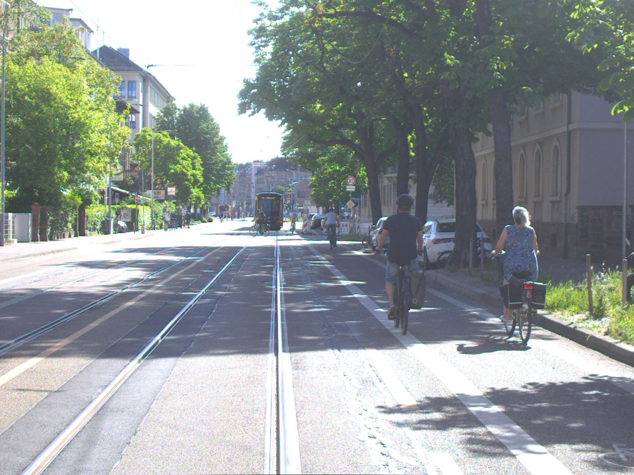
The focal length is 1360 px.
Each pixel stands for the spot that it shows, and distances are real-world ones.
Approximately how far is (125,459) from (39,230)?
54.5m

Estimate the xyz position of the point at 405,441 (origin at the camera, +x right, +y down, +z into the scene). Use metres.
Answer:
(0.61, 1.40, 9.34)

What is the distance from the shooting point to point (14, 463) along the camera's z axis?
8.18 meters

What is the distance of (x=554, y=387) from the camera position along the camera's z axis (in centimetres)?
1262

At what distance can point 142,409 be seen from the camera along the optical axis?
1060 centimetres

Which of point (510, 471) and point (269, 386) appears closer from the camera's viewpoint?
point (510, 471)

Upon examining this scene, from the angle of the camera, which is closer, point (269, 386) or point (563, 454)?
point (563, 454)

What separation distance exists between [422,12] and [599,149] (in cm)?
893

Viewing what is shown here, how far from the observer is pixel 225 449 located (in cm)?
881

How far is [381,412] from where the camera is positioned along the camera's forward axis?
10.6 m

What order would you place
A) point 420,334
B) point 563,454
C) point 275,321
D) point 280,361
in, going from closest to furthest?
point 563,454 → point 280,361 → point 420,334 → point 275,321

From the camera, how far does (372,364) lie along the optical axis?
549 inches

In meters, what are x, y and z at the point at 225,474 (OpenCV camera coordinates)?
(-0.53, 1.38, 7.94)

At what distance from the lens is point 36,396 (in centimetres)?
1107

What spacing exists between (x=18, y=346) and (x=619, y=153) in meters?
28.5

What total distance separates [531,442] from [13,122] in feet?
194

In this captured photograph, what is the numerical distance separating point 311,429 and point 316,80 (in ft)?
171

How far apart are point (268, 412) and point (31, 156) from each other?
60675mm

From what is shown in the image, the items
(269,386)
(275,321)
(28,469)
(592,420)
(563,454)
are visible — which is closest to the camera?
(28,469)

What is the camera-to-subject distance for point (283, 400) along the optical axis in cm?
1144

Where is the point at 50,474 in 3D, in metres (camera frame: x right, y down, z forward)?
(-1.59, 1.41, 8.12)

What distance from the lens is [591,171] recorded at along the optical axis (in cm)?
4080

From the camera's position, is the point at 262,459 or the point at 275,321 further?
the point at 275,321
